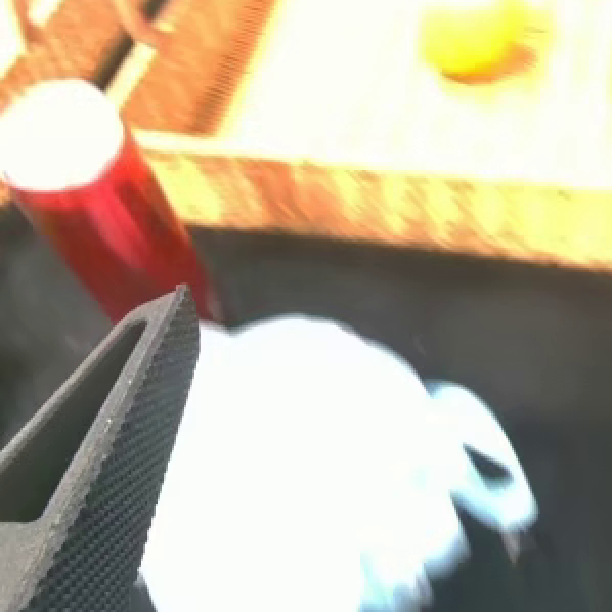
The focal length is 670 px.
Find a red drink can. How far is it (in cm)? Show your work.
Location: (72, 166)
Edges: (53, 247), (158, 185)
Size in the image = √((158 − 53)² + (247 − 185)²) = 122 px
Physical size ≈ 5.0 cm
Depth = focal length × physical size ÷ size in the image = 670 × 5.0 ÷ 122 = 27.5 cm
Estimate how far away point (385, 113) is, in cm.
45.8
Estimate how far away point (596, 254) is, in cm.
36.4
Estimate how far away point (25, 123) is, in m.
0.266
